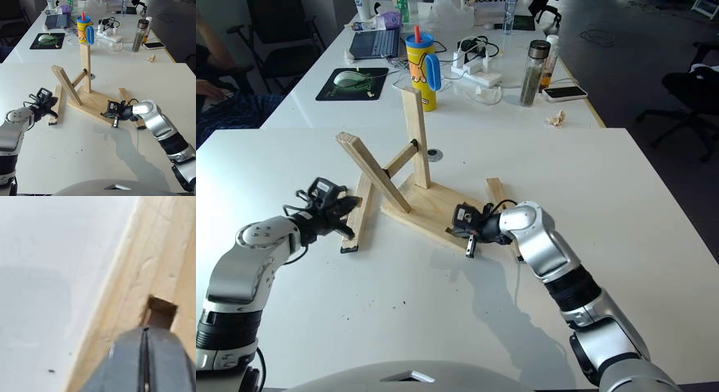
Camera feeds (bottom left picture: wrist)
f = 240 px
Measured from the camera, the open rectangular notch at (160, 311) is 4.1 inches away.
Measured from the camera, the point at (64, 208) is 5.5 inches away.
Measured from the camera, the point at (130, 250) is 4.3 inches away.
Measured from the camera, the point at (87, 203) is 5.6 inches away.
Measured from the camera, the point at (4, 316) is 4.5 inches away.
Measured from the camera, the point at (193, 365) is 2.5 inches away.
